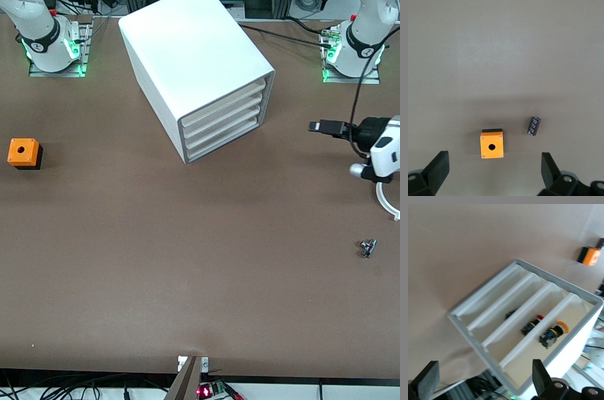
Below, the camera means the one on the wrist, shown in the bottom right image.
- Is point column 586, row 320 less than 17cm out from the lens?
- no
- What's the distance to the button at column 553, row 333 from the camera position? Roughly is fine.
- approx. 42cm
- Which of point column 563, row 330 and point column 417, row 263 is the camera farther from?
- point column 563, row 330
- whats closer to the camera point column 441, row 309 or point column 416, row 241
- point column 416, row 241
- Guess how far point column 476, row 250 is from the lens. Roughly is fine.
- approx. 41cm
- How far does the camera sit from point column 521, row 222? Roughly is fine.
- approx. 46cm
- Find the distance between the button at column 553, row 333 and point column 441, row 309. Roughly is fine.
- approx. 31cm
